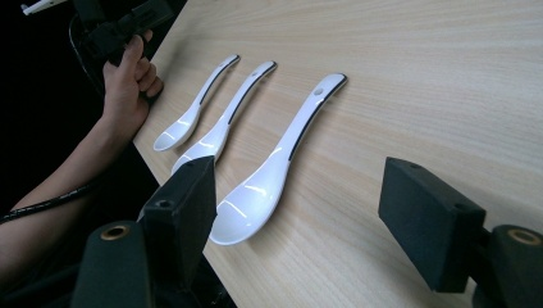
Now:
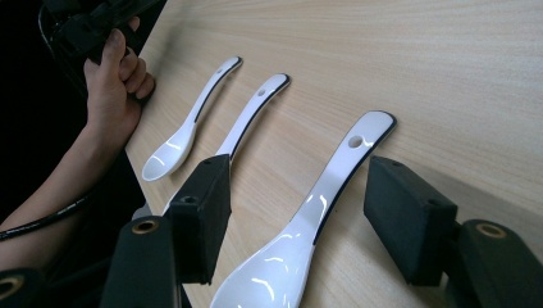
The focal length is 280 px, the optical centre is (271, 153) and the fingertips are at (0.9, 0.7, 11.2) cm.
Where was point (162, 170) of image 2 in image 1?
[170, 142]
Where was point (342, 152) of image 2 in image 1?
[309, 100]
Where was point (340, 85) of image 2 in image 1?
[311, 63]
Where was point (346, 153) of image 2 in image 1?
[311, 100]
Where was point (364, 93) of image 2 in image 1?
[327, 65]
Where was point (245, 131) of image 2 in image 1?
[239, 104]
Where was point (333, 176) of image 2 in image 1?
[302, 115]
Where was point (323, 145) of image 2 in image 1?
[298, 103]
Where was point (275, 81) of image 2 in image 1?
[265, 65]
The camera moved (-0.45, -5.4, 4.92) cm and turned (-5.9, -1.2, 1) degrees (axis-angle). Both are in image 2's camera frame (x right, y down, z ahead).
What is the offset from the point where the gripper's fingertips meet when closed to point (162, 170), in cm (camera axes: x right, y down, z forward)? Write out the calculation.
In image 1: (170, 142)
Lens distortion: small
Corrected for the turn = (170, 142) rotated by (5.9, 1.2, -1) degrees = (175, 115)
Disparity in y = 115 - 170 = -55 px
Pixels from centre = 115 - 153 = -38 px
Depth = (focal length * move down - pixels from centre * move ahead) / disparity = (280 * (-5.4) - (-38) * 4.92) / (-55) = (-1512 - (-186.96)) / (-55) = -1325.04 / (-55) = 24.1 cm
Right of the camera = (x - centre x) * depth / focal length = (162 - 271) * 24.1 / 280 = -9.4 cm
Down from the camera = (y - centre y) * depth / focal length = (170 - 153) * 24.1 / 280 = 1.5 cm
Offset = (right, down, depth) - fingertips = (-9.4, 1.5, 24.1) - (0.9, 0.7, 11.2) = (-10.3, 0.8, 12.9) cm
Between the fingers? no
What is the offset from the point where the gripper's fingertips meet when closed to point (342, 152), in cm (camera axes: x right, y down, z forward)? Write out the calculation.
In image 1: (309, 100)
Lens distortion: small
Corrected for the turn = (309, 100) rotated by (5.9, 1.2, -1) degrees = (315, 68)
Disparity in y = 68 - 152 = -84 px
Pixels from centre = 68 - 153 = -85 px
Depth = (focal length * move down - pixels from centre * move ahead) / disparity = (280 * (-5.4) - (-85) * 4.92) / (-84) = (-1512 - (-418.2)) / (-84) = -1093.8 / (-84) = 13.0 cm
Right of the camera = (x - centre x) * depth / focal length = (342 - 271) * 13.0 / 280 = 3.3 cm
Down from the camera = (y - centre y) * depth / focal length = (152 - 153) * 13.0 / 280 = 0.0 cm
Offset = (right, down, depth) - fingertips = (3.3, 0.0, 13.0) - (0.9, 0.7, 11.2) = (2.4, -0.7, 1.8) cm
Between the fingers? no
